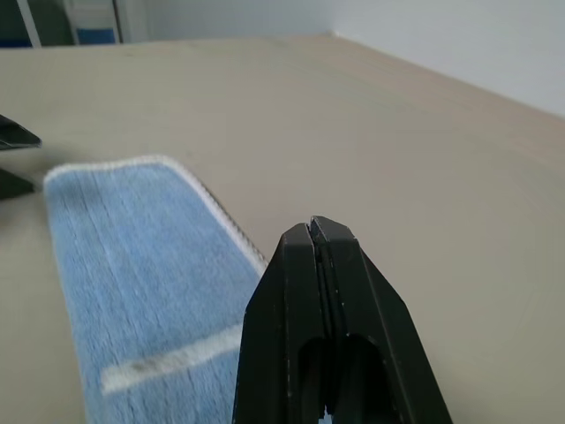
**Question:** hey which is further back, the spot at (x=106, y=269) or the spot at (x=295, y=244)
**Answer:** spot at (x=106, y=269)

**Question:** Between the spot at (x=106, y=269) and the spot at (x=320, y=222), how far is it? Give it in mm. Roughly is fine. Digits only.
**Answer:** 178

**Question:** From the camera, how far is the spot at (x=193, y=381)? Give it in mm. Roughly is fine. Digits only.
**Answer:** 161

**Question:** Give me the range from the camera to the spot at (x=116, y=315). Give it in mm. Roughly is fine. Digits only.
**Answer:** 189

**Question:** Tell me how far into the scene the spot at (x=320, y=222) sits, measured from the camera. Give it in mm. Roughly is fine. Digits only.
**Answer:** 87

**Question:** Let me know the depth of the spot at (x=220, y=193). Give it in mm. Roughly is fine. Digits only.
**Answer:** 296

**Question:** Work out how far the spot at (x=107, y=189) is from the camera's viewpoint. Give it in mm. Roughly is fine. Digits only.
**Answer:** 284

